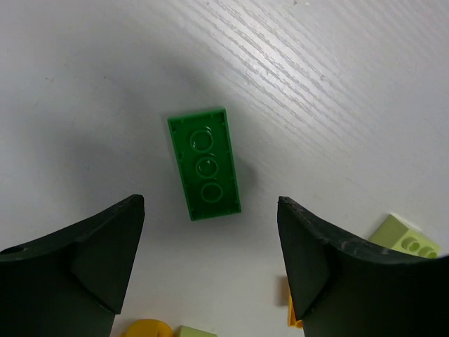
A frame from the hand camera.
Q: If the pale green lego at (x=395, y=235) is to end up where the dark green rectangular plastic brick at (x=200, y=135) is now, must it go right or left in the camera view?
A: left
Q: In a photo editor, should I drag the dark green rectangular plastic brick at (x=200, y=135) left or right to bring it horizontally closer to the pale green lego at (x=395, y=235)?
A: right
